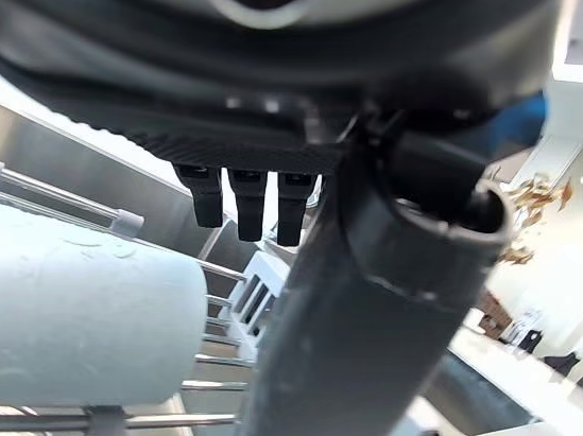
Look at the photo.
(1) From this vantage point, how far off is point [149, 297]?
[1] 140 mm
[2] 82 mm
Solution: 1
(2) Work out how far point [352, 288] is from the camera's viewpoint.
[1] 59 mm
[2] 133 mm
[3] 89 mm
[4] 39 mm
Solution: 1
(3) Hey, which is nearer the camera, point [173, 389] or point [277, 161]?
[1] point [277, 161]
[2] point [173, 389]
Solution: 1
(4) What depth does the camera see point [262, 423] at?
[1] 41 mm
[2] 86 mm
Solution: 2
